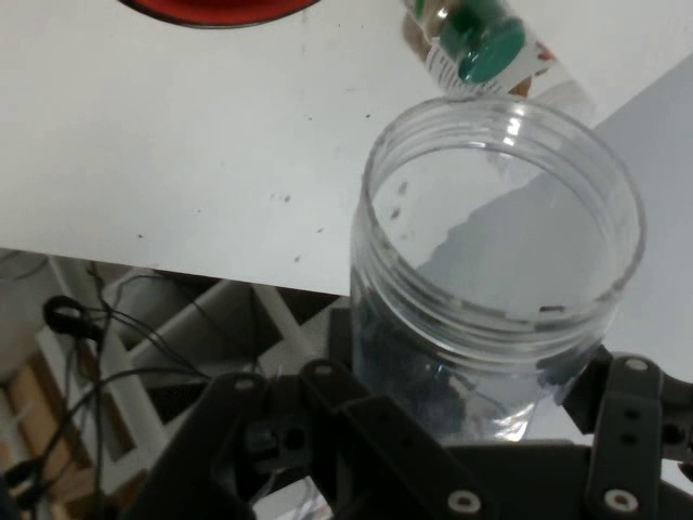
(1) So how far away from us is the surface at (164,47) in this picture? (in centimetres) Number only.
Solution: 33.3
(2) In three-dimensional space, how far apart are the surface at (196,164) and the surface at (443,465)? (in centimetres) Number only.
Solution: 36.2
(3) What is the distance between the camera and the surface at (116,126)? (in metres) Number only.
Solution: 0.362
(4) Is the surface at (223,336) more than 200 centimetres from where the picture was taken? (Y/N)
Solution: N
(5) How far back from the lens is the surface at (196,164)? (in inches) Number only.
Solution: 17.0
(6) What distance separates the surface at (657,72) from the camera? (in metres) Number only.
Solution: 0.779
